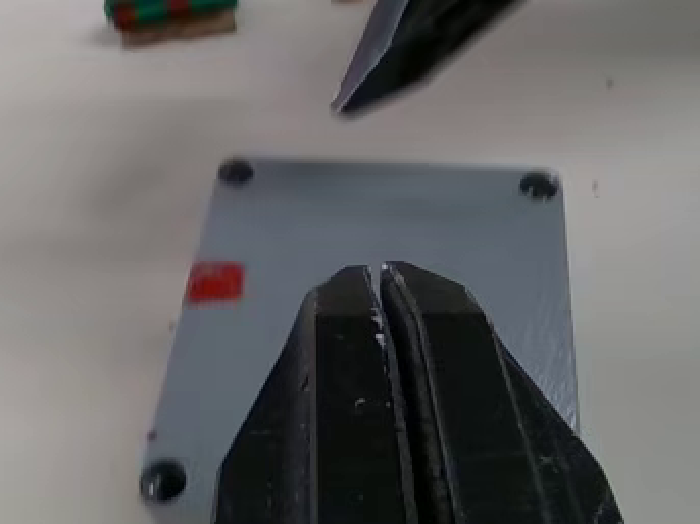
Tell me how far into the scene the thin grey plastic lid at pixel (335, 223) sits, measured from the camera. 15.8 cm
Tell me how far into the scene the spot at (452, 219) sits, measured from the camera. 15.6 cm
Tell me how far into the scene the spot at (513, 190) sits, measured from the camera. 15.9 cm
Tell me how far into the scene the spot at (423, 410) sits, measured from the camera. 6.7 cm
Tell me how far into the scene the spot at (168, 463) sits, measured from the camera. 13.0 cm
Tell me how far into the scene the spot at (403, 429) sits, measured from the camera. 6.5 cm
